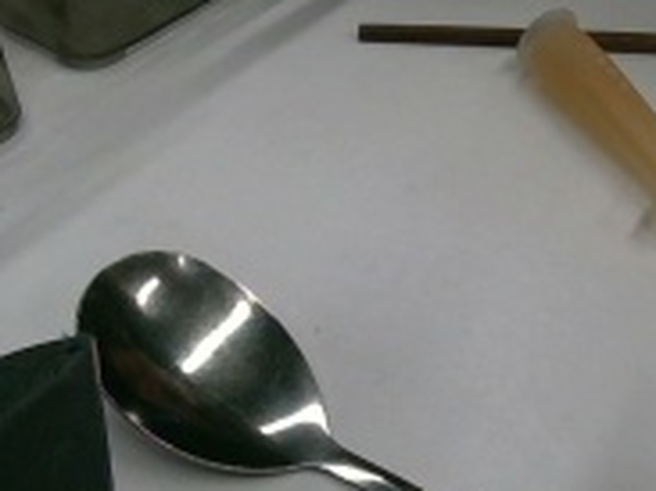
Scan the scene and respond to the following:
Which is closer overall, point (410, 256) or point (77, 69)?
point (410, 256)

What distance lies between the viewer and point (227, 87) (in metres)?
0.23

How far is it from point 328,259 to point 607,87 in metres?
0.10

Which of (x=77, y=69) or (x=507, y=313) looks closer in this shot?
(x=507, y=313)

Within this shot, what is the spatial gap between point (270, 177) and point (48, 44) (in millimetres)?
78

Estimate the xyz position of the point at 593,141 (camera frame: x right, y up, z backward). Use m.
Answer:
(0.076, 0.030, -0.217)

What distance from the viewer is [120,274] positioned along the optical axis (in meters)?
0.15

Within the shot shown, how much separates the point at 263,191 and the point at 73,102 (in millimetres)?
61

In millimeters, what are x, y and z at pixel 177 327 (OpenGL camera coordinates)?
(-27, -15, -146)

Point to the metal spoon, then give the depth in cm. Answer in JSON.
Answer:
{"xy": [195, 356], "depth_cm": 14.4}

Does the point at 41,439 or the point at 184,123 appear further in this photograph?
the point at 184,123

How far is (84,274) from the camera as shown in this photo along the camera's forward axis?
0.582 feet

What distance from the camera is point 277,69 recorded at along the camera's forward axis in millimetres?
234

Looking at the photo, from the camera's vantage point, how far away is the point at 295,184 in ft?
0.66

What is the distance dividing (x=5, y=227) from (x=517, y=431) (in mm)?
123

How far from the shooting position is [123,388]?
0.14m

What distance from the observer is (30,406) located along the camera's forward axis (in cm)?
7.2

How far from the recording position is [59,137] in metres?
0.21
